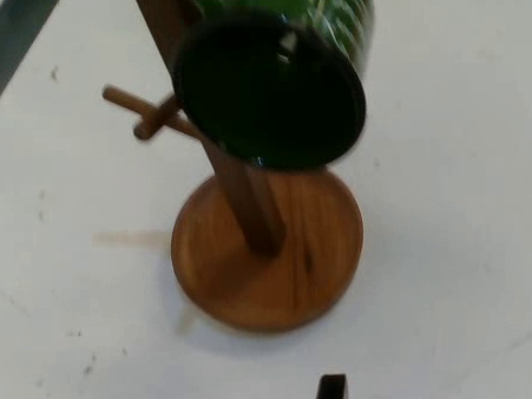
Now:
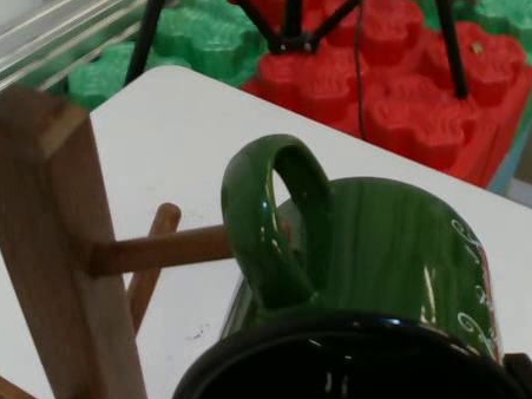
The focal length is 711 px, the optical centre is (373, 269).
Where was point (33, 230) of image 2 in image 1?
out of view
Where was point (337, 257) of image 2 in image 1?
out of view
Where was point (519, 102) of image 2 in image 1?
out of view
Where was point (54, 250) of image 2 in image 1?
out of view
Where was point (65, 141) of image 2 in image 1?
out of view
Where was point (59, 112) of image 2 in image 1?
out of view
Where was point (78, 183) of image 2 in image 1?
out of view
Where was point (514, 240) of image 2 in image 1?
out of view
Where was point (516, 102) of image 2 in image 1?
out of view
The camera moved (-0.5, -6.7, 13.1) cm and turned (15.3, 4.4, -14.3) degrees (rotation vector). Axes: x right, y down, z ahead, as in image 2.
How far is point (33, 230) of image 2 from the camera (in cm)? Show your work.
Match in image 1: out of view, so can't triangulate
Depth ≈ 19.2 cm
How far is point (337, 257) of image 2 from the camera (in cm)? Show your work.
Match in image 1: out of view, so can't triangulate
Depth ≈ 15.7 cm
